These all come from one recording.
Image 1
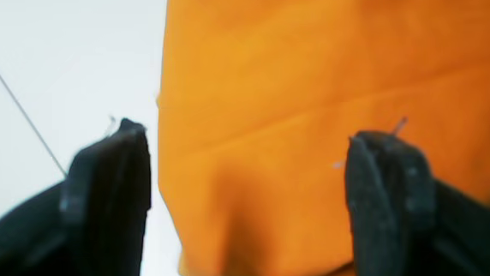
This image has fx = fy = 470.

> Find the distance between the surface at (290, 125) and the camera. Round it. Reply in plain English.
Around 9 in.
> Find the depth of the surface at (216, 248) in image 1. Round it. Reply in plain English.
Close to 8 in.
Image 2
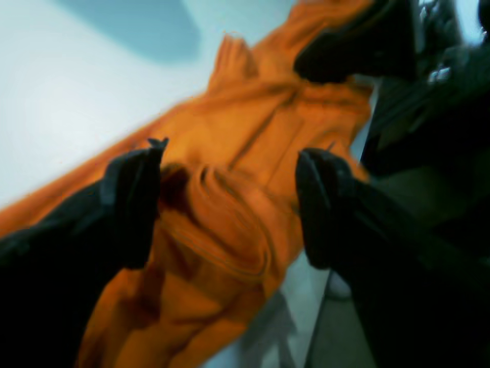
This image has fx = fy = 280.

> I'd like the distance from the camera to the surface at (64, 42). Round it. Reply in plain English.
About 8 in.
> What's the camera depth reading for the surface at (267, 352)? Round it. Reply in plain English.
I'd estimate 7 in.
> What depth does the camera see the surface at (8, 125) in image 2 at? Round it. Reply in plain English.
It's about 6 in away.
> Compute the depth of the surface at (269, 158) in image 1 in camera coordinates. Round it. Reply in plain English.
Estimated at 8 in.
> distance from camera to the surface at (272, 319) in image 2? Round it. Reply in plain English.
I'd say 7 in.
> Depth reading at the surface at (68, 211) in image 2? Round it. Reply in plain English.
Close to 3 in.
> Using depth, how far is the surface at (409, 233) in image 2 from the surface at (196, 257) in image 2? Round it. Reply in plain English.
The distance is about 5 in.
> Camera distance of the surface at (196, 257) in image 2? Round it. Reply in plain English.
The depth is 6 in.
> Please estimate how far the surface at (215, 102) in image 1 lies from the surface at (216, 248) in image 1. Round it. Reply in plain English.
It's about 3 in.
